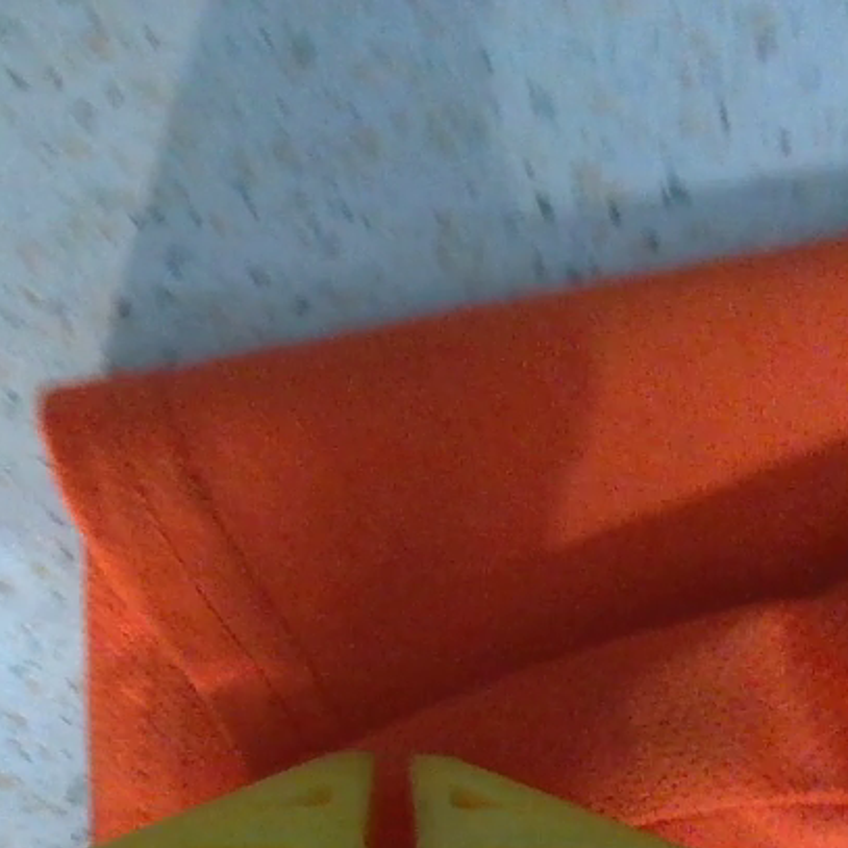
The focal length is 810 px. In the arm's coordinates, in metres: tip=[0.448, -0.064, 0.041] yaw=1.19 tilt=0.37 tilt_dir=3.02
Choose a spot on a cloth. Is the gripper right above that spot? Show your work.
Cloth: at (678, 551)
Going straight down, the gripper lands at: (402, 743)
Gap right in the image ≈ 0.035 m
Gap up in the image ≈ 0.026 m
Image right, in the arm's axes = (cos(yaw), sin(yaw)) = (cos(1.19), sin(1.19)) = (0.372, 0.928)
Image up, in the arm's axes = (-sin(yaw), cos(yaw)) = (-0.928, 0.372)
Move = gap right · image right + gap up · image up = 0.035 · (0.372, 0.928) + 0.026 · (-0.928, 0.372) = (-0.011, 0.042) m
Goal = tip + move = (0.448, -0.064) + (-0.011, 0.042) = (0.437, -0.022) m
Distance to move = √((-0.011)² + 0.042²) = 0.043 m
Lined up (within 0.02 m)? 0.043 ≥ 0.02, so no
